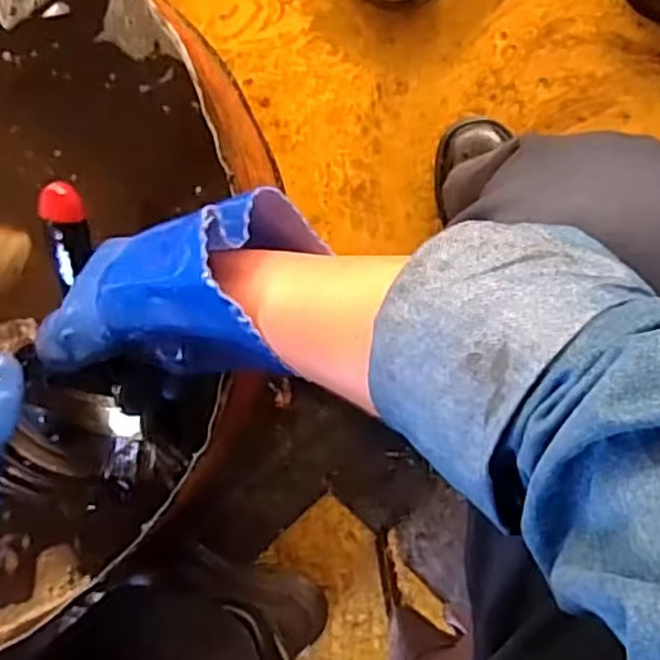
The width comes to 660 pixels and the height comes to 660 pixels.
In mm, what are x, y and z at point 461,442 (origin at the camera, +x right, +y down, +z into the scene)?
(46, 38, 244)

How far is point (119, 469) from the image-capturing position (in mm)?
478

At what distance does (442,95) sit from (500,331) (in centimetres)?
53.4

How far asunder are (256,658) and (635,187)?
600 mm

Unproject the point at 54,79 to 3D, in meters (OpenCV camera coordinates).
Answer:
(-0.172, -0.162, 0.475)

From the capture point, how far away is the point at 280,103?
2.392 ft

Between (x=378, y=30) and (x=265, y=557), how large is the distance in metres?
0.56

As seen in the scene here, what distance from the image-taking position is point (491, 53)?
27.35 inches

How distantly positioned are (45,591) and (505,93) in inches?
22.79

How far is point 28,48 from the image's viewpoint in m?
0.47

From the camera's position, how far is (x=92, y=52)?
1.540 feet

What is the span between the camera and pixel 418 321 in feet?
0.84

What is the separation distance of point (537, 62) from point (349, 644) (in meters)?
0.65

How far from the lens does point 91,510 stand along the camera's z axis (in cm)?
52.1

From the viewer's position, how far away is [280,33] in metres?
0.72

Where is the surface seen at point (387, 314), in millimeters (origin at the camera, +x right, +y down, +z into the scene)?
(23, -7, 265)

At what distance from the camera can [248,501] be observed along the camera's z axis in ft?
2.71

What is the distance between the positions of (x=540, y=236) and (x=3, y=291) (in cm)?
37.3
